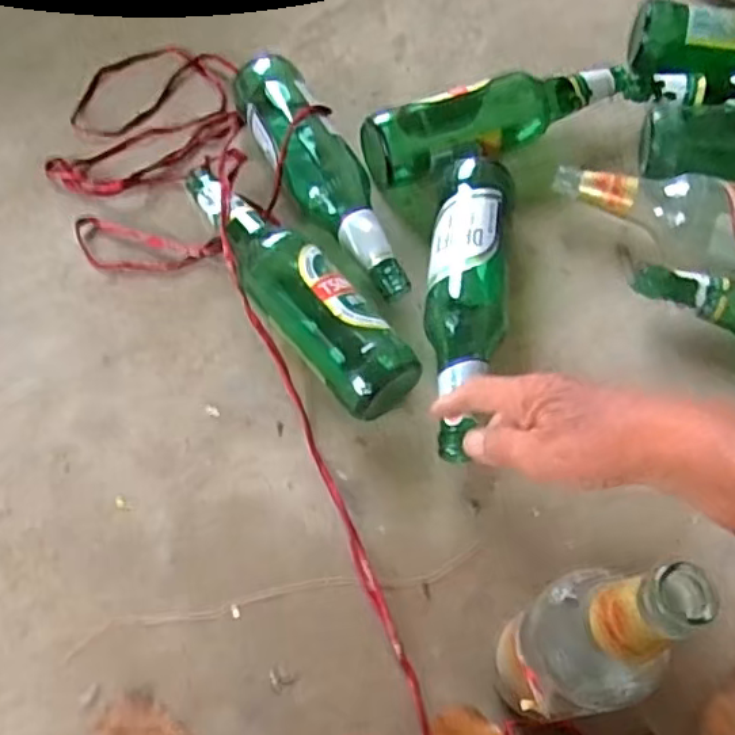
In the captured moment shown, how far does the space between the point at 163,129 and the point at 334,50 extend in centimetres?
20.4

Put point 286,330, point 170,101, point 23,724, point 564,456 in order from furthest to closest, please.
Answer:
point 170,101 > point 286,330 > point 23,724 > point 564,456

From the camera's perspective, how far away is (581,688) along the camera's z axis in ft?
1.209

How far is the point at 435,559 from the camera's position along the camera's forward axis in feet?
1.841

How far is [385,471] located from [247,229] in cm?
23.1

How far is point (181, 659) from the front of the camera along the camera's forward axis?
52.3 cm

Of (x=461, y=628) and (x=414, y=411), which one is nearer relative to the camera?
(x=461, y=628)

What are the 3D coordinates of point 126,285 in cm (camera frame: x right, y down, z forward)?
(-20.9, -7.1, 66.2)

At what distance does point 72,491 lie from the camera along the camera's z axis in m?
0.577

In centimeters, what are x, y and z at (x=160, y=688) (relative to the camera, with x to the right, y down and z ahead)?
(-14.0, 21.8, 51.7)

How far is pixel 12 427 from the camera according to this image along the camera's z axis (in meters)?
0.600

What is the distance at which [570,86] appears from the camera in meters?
0.732

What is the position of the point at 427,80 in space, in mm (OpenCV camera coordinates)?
(63, -300, 797)

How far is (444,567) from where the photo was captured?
1.835 ft

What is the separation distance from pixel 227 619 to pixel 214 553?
0.155 ft

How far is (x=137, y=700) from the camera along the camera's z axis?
513 mm

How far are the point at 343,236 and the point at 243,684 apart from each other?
1.161 ft

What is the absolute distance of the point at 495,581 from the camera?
0.556 metres

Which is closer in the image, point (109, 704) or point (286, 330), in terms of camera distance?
point (109, 704)

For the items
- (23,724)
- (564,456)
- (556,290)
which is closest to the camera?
(564,456)

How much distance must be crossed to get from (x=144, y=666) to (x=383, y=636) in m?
0.165

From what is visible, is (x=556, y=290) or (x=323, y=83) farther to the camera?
(x=323, y=83)

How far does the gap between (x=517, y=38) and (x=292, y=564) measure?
0.608m
